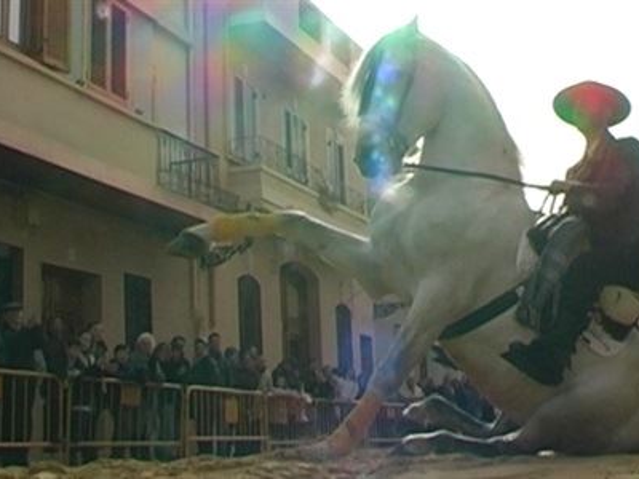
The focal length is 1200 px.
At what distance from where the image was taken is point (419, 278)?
21.2 ft

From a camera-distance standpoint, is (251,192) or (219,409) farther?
(251,192)

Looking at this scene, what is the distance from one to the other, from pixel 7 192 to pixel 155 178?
353 cm

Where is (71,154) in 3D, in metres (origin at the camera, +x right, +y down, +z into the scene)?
(-3.45, -1.19, 16.91)

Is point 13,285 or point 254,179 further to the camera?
point 254,179

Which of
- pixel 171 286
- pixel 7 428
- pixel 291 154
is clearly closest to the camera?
pixel 7 428

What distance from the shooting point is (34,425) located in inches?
459

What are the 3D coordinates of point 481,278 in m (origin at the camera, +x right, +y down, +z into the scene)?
(0.86, 0.21, 6.37)

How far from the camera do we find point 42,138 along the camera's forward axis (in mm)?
16339

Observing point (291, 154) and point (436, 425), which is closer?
point (436, 425)

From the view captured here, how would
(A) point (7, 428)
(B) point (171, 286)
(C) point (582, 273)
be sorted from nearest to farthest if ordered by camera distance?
1. (C) point (582, 273)
2. (A) point (7, 428)
3. (B) point (171, 286)

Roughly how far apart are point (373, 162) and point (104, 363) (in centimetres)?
747

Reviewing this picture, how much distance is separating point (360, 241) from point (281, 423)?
9.22m

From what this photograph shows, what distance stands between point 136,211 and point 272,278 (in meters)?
6.06

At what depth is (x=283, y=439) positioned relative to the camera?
1554 cm

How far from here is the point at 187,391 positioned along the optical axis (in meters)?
13.8

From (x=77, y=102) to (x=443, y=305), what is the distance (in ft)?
41.4

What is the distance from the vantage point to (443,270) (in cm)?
632

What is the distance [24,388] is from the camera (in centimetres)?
1167

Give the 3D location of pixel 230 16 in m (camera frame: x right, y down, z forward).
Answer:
(-1.77, -4.45, 24.14)

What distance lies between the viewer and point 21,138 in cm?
1572

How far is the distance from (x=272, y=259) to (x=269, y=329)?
59.8 inches

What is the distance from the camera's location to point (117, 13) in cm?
2008
